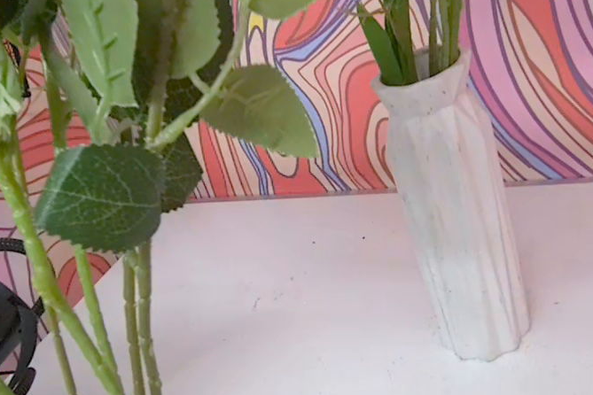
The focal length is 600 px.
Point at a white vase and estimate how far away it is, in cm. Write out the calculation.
Position in the image: (443, 155)
Opposite edges: (409, 227), (503, 199)
Span in pixels = √((503 − 409)² + (227 − 199)²) = 98 px
Real span ≈ 7.4 cm
Distance = focal length × real span / span in pixels = 600 × 7.4 / 98 = 45.3 cm
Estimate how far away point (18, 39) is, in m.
0.197
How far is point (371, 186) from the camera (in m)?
0.853
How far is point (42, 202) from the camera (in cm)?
16.7
